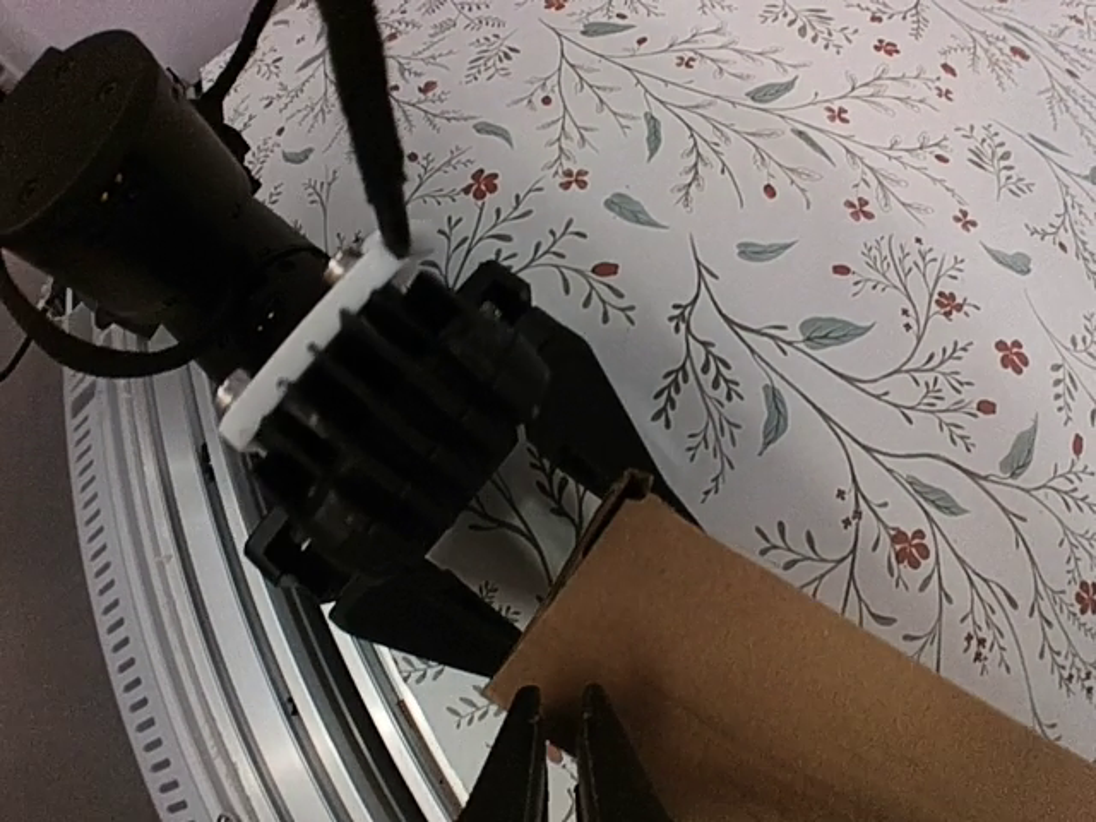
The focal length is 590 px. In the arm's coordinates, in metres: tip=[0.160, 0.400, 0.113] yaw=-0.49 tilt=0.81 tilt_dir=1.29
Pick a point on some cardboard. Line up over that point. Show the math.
Cardboard: at (766, 711)
Spot straight below the gripper: (567, 701)
Error right in the image: about 0.038 m
Error up in the image: about -0.005 m
Image right, in the arm's axes = (cos(yaw), sin(yaw)) = (cos(-0.49), sin(-0.49)) = (0.882, -0.471)
Image up, in the arm's axes = (-sin(yaw), cos(yaw)) = (0.471, 0.882)
Move = error right * image right + error up * image up = 0.038 * (0.882, -0.471) + (-0.005) * (0.471, 0.882) = (0.031, -0.022) m
Target = tip + move = (0.160, 0.400) + (0.031, -0.022) = (0.191, 0.378) m
Length of the move = sqrt(0.031^2 + (-0.022)^2) = 0.038 m
Lined up before moving (within 0.02 m)? 0.038 >= 0.02, so no
